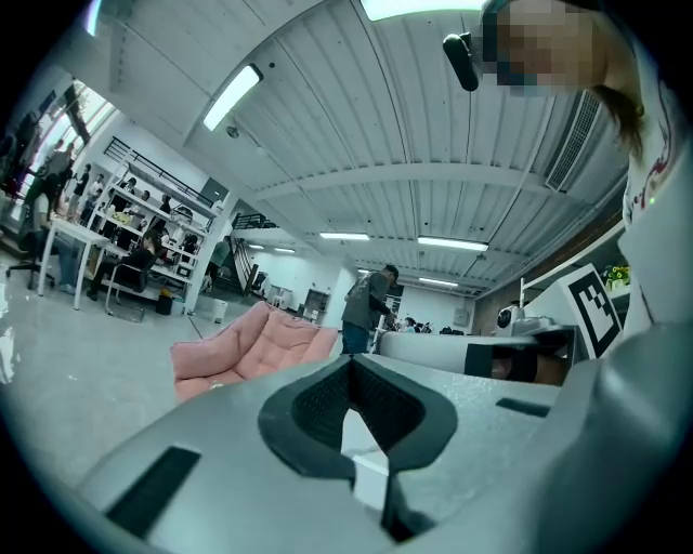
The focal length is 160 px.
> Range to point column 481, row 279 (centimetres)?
429 cm
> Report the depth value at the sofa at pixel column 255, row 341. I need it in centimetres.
93 cm
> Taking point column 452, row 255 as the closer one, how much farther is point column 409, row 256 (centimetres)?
88 cm
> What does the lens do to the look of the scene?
Strong fisheye distortion with dark corners
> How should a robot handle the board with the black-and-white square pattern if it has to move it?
Grip it by its edges so the printed pattern isn't covered or scratched.
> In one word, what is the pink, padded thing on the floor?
Sofa
